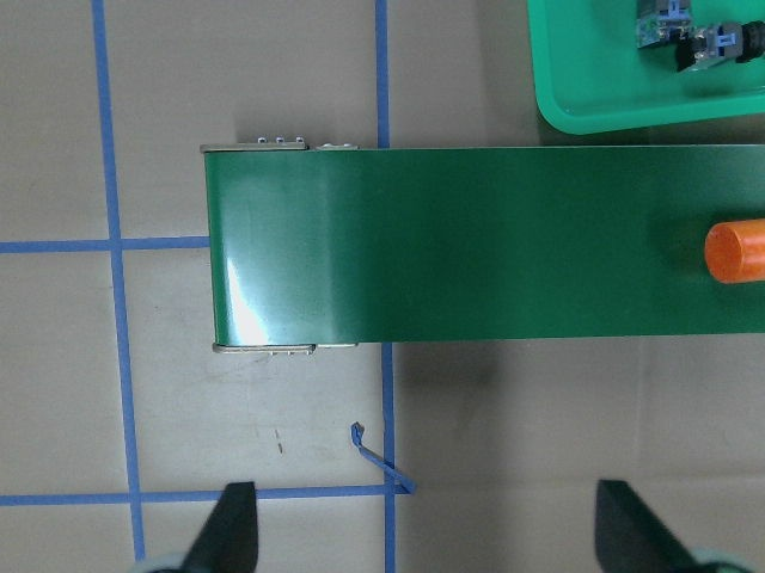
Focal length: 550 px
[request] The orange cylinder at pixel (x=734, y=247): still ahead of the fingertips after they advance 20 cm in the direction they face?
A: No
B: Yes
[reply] B
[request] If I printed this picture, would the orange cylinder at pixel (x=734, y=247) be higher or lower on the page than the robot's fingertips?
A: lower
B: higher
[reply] B
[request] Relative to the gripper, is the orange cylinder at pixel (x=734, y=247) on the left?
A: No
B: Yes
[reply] A
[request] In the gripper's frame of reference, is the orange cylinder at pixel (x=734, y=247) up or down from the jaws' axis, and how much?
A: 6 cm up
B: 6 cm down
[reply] A
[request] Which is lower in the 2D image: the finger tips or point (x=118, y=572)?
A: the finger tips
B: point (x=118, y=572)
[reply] B
